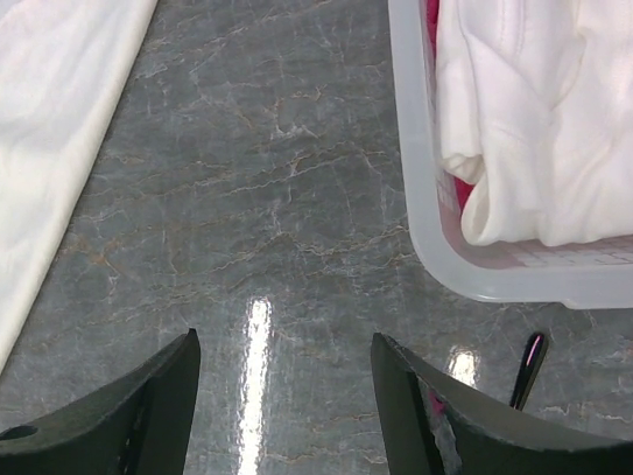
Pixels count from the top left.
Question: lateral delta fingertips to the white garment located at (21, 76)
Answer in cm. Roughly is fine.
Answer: Left by 23 centimeters

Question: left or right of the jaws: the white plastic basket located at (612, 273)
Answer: Right

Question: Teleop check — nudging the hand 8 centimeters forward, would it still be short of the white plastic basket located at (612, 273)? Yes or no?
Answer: No

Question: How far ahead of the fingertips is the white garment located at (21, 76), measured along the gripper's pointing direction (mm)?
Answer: 319 millimeters

